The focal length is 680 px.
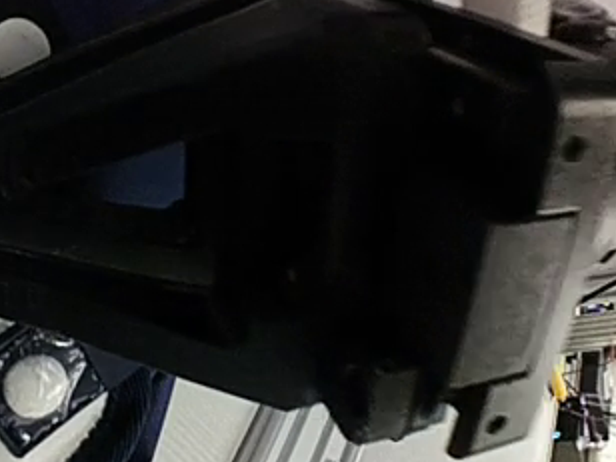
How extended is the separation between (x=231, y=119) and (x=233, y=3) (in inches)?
1.20

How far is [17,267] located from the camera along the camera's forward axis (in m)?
0.102

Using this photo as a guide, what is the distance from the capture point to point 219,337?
4.17 inches

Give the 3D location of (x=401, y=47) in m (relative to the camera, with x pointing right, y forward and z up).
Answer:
(0.013, 0.087, 0.024)

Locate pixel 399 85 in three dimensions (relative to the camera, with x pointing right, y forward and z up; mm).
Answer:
(12, 89, 19)

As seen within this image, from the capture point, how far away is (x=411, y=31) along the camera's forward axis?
0.288 feet

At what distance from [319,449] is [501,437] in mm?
329

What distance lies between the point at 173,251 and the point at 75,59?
3.5 cm

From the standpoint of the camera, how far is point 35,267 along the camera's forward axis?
0.339 feet

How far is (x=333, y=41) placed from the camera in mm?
84

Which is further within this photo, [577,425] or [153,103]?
[577,425]

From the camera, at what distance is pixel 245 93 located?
87mm

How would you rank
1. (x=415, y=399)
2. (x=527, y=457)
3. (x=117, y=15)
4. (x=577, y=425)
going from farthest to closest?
(x=577, y=425) → (x=527, y=457) → (x=117, y=15) → (x=415, y=399)

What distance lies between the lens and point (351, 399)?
0.351 ft

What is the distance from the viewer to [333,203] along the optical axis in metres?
0.093

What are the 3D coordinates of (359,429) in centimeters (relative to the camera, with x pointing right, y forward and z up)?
(0.9, 10.7, -3.2)

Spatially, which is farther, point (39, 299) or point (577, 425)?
point (577, 425)

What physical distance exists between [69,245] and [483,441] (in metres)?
0.075

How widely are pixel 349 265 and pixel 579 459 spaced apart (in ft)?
9.557

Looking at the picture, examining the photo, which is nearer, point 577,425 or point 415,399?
point 415,399

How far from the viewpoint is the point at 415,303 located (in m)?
0.101

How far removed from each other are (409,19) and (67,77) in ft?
0.170

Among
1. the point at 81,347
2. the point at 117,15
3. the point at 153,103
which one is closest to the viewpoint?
the point at 153,103
